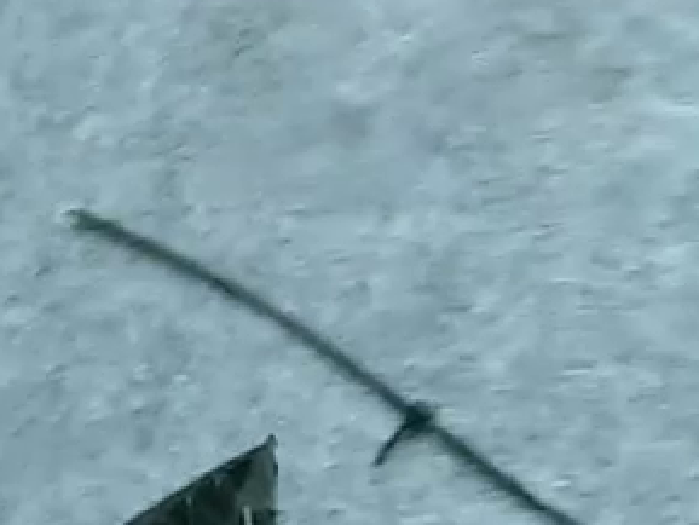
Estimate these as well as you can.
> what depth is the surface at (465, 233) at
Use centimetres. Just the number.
18.6
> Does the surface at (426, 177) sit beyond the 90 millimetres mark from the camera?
Yes.
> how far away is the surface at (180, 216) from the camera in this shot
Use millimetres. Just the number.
199
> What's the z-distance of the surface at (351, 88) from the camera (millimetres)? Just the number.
189
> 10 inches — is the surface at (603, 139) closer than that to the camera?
Yes.
